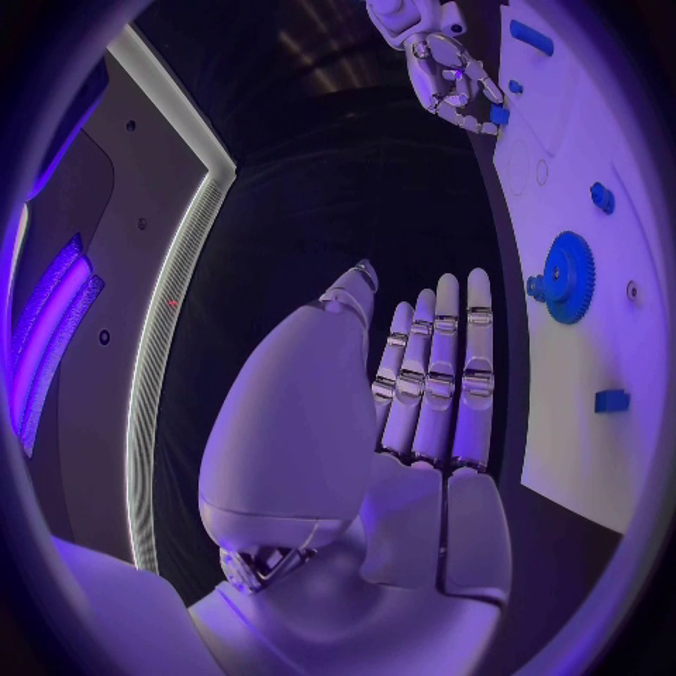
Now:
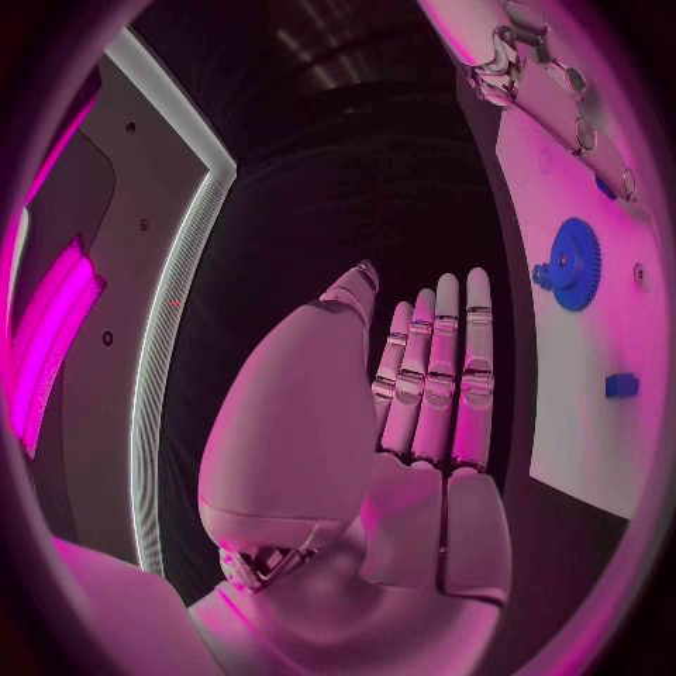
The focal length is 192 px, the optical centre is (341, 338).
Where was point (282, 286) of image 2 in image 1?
[280, 288]
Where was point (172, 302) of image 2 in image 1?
[170, 301]
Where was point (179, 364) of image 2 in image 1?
[176, 364]
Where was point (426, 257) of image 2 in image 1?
[423, 260]
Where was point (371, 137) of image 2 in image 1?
[370, 141]
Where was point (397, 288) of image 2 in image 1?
[396, 289]
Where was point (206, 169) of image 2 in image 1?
[205, 170]
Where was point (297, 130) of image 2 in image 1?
[297, 132]
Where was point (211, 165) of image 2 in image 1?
[211, 166]
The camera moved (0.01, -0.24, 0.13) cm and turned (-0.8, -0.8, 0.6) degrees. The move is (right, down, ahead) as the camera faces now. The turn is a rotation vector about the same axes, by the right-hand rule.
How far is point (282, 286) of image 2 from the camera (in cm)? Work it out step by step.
In image 1: (280, 288)
Lens distortion: too large to triangulate
Depth by eye ≈ 75.0 cm
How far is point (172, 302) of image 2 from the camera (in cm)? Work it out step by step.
In image 1: (170, 301)
Lens distortion: too large to triangulate
Depth by eye ≈ 91.9 cm
